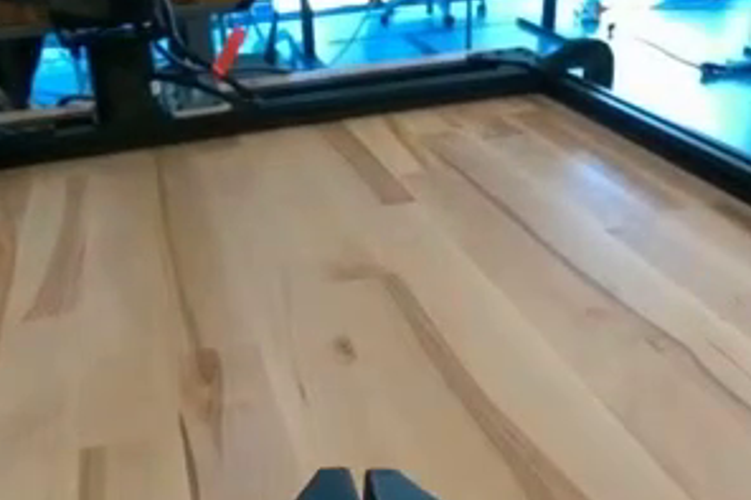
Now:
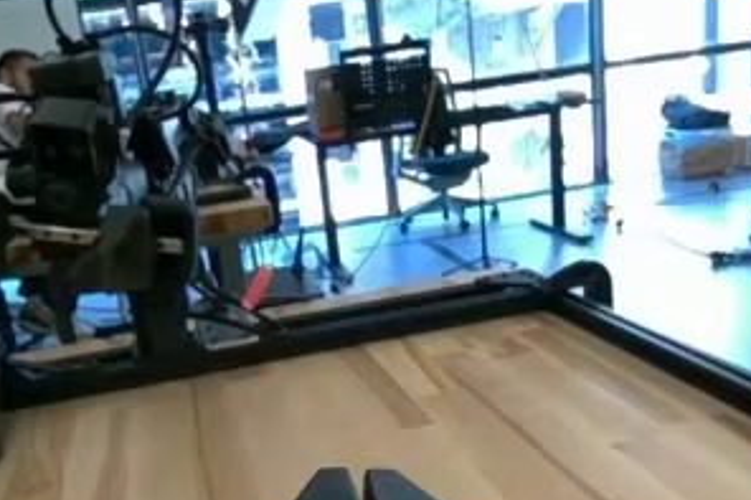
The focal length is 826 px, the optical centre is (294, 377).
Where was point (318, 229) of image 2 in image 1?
[293, 17]
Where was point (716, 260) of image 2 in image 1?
[706, 72]
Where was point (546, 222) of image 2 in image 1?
[535, 21]
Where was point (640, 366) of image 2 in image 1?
[637, 152]
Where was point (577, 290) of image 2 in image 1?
[575, 71]
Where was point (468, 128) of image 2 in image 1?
out of view
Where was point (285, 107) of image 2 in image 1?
out of view
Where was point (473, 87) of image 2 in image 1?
out of view
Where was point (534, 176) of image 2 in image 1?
out of view
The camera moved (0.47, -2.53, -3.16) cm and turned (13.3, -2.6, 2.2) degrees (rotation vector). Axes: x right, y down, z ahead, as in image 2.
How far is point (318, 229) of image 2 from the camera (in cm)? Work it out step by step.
In image 1: (293, 17)
Lens distortion: small
Corrected for the turn = (293, 17) rotated by (-13.3, 2.6, -2.2) degrees = (320, 227)
Disparity in x = 320 − 318 = 2 px, too small to triangulate
Depth ≈ 430.9 cm
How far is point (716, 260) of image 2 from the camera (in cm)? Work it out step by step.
In image 1: (706, 72)
Lens distortion: small
Corrected for the turn = (706, 72) rotated by (-13.3, 2.6, -2.2) degrees = (720, 256)
Disparity in x = 720 − 716 = 4 px, too small to triangulate
Depth ≈ 404.9 cm
